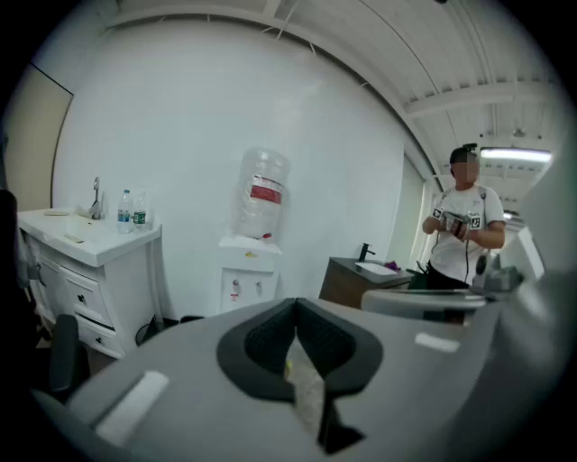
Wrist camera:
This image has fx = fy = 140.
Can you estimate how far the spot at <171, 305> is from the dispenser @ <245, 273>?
Best guess: 68.2cm.

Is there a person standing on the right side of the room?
Yes, someone is standing there.

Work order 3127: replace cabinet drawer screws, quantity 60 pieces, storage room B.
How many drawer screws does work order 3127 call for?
60 pieces

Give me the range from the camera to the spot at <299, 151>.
Estimated at 83.8cm.

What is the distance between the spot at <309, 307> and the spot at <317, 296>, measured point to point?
Best guess: 123.1cm.

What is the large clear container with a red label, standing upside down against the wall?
Jug

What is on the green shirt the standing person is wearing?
The person's shirt is white, not green, and it has dark markings on it.

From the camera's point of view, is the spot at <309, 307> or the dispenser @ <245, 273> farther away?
The dispenser @ <245, 273> is the farther one.

